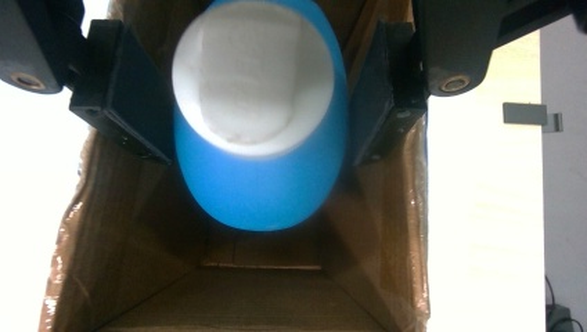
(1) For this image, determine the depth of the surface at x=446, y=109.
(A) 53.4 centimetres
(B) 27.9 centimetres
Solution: (B)
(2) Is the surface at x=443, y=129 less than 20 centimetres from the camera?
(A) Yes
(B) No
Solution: (B)
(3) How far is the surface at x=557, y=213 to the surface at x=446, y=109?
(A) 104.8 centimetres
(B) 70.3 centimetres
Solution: (A)
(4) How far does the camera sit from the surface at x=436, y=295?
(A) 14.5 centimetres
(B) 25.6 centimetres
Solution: (B)
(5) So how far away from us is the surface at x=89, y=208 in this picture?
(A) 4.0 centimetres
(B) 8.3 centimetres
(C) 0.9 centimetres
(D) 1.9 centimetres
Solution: (B)
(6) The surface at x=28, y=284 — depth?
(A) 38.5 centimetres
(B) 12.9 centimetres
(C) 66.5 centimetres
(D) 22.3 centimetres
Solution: (D)
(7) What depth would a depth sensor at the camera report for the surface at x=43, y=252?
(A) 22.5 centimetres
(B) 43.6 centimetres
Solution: (A)
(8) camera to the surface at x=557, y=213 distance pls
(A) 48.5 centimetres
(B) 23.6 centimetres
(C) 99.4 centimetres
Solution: (C)
